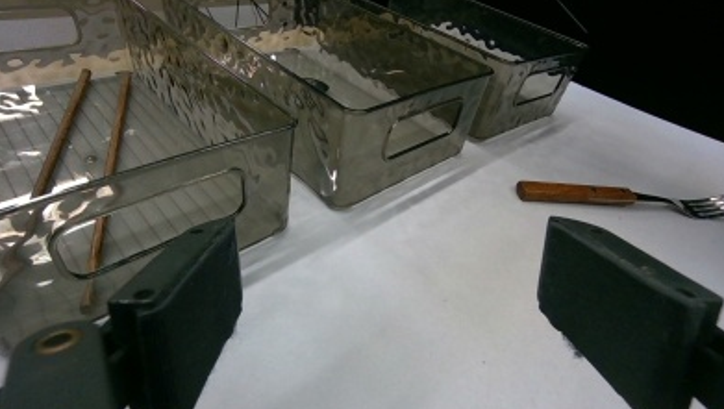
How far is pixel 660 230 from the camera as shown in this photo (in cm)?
31.8

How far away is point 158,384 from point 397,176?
0.821 ft

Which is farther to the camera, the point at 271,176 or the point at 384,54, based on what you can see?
the point at 384,54

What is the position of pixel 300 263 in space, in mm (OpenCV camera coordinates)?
(-36, 35, 237)

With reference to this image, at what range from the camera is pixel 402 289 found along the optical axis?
233mm

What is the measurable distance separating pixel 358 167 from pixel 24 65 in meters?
0.29

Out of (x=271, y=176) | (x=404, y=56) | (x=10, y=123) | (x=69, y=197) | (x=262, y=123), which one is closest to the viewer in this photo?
(x=69, y=197)

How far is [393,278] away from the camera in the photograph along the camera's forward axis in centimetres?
23.9

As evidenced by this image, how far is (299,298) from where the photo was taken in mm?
218

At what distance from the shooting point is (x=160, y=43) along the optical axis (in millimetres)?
303

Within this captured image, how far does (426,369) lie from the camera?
0.20m

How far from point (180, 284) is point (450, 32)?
1.771ft

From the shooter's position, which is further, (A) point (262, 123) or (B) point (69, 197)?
(A) point (262, 123)

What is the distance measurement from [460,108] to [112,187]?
0.24 metres

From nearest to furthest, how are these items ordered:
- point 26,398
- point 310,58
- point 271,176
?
point 26,398 → point 271,176 → point 310,58

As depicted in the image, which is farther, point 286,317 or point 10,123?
point 10,123

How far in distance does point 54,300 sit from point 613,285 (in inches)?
7.87

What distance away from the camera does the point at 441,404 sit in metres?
0.18

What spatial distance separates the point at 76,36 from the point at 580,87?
579mm

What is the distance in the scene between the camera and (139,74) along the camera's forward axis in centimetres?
36.3

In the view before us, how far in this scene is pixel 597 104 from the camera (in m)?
0.51

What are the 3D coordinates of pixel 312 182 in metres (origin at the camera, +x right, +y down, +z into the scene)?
(-0.035, -0.015, 0.283)

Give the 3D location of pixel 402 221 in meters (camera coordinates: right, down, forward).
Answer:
(0.028, 0.012, 0.280)
